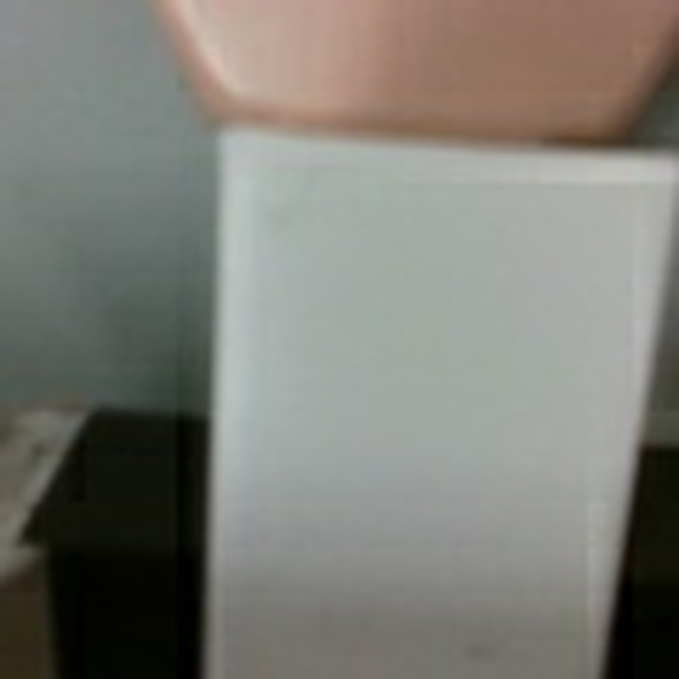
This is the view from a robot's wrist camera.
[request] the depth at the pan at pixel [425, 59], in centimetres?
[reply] Approximately 7.1 cm.
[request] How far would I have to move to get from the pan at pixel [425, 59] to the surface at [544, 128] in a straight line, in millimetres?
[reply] My estimate is 12 mm.
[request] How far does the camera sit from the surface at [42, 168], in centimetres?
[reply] Around 9.1 cm.
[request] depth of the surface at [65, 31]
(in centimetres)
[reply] Depth: 8.8 cm.
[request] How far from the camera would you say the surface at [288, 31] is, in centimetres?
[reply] Close to 7.0 cm.
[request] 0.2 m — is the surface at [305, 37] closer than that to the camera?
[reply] Yes
